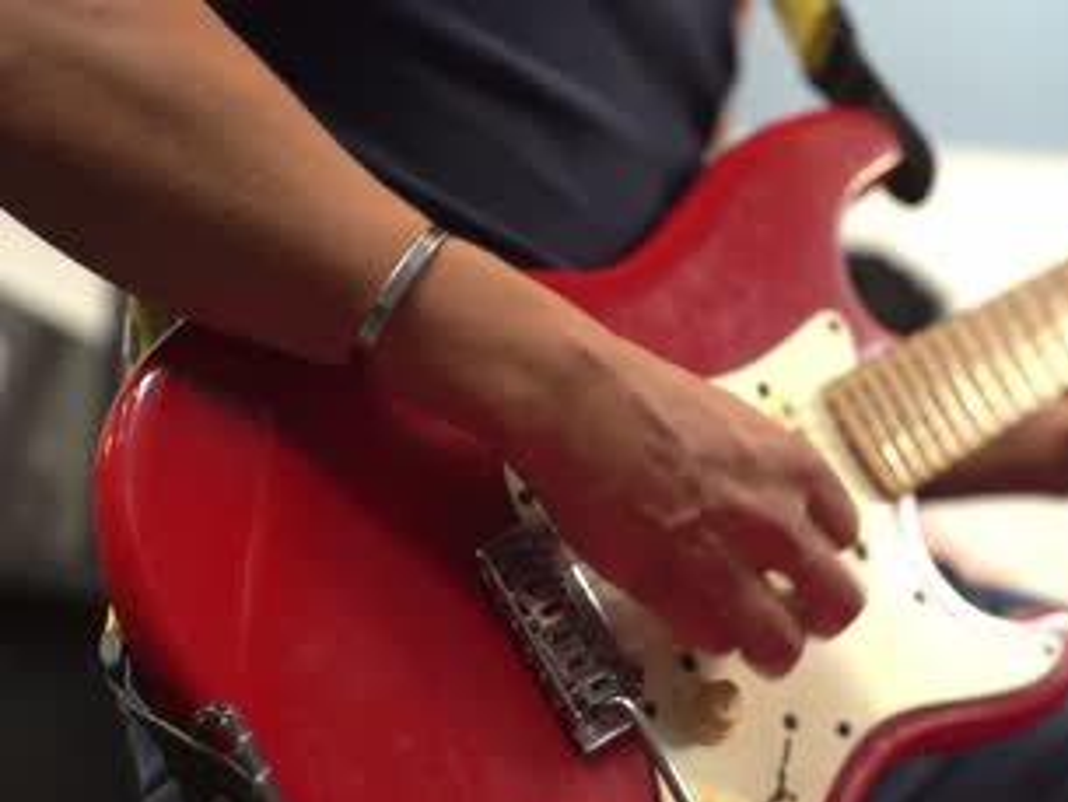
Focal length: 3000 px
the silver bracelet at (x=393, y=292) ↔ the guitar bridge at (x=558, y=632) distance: 13.7 centimetres.
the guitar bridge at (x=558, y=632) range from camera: 103.2 centimetres.
